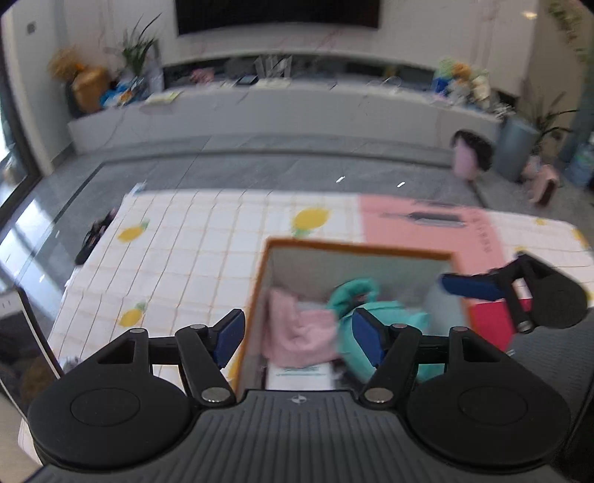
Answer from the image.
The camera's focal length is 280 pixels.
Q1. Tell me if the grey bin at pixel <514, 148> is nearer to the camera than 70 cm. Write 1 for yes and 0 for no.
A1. 0

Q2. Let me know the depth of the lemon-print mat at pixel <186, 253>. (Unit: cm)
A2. 40.1 cm.

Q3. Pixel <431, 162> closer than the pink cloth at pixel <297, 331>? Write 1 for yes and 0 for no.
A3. 0

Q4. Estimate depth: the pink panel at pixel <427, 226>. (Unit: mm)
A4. 441 mm.

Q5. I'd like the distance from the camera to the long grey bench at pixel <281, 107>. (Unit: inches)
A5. 57.1 in.

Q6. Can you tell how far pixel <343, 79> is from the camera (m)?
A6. 1.493 m.

